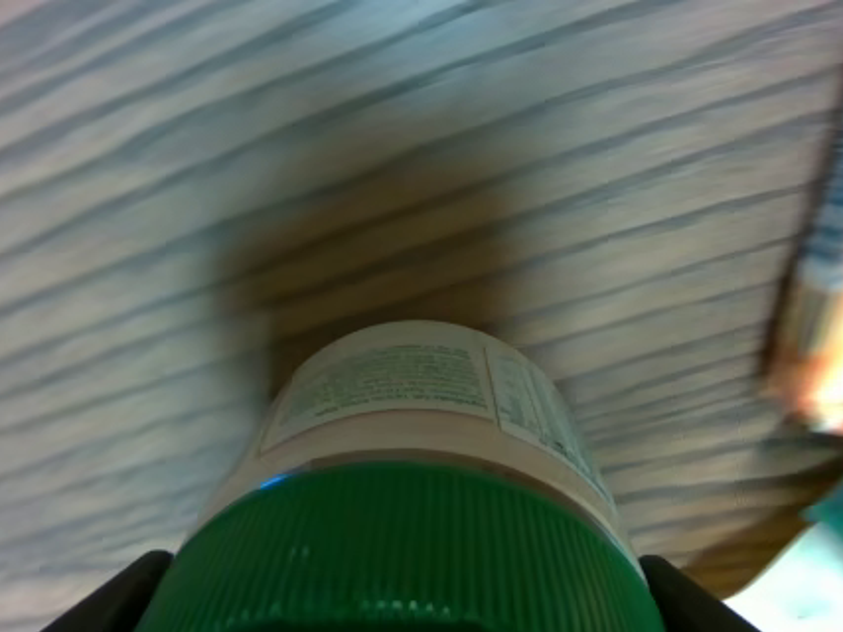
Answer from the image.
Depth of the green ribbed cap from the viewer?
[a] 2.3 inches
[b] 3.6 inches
[a]
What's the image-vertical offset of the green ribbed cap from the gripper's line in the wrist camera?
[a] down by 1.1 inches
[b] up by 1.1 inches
[b]
